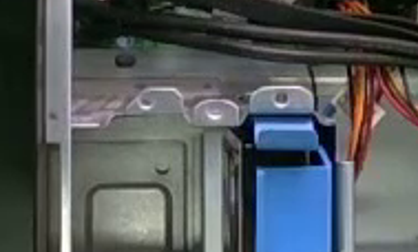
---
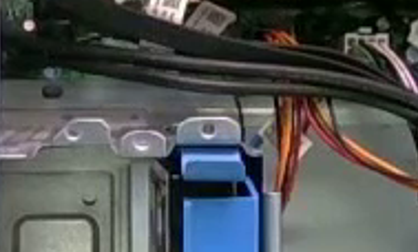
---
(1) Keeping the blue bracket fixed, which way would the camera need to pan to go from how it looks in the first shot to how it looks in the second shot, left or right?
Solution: right
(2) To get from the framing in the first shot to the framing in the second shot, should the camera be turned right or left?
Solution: right
